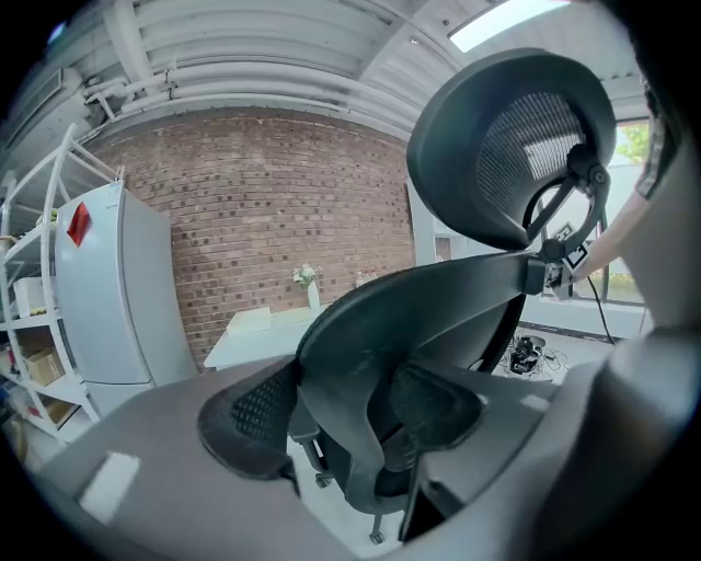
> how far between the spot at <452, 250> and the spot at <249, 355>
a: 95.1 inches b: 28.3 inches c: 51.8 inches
a
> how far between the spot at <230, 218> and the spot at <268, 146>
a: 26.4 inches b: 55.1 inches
a
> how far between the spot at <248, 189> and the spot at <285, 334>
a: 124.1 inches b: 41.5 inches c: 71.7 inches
b
